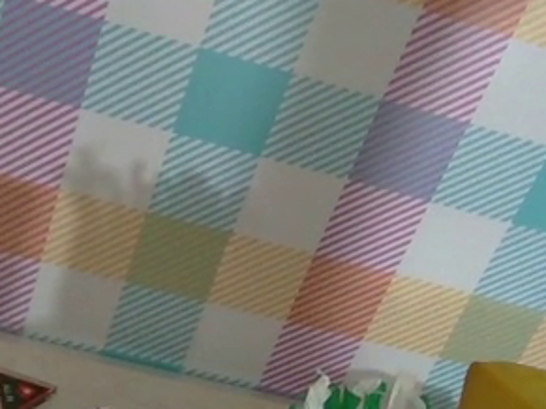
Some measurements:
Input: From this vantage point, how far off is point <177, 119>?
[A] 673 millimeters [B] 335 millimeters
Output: A
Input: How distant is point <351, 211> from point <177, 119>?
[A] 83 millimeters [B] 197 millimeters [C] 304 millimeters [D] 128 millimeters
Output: B
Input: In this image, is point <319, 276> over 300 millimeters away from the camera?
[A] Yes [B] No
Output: A
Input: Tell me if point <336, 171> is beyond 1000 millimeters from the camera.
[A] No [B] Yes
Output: A
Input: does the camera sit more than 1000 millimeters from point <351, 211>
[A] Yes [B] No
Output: B
